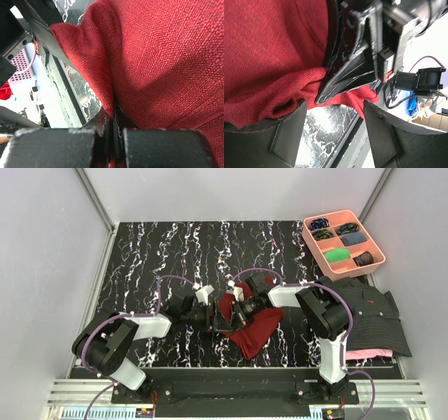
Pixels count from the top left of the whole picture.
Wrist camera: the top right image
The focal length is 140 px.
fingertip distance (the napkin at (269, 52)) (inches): 3.2
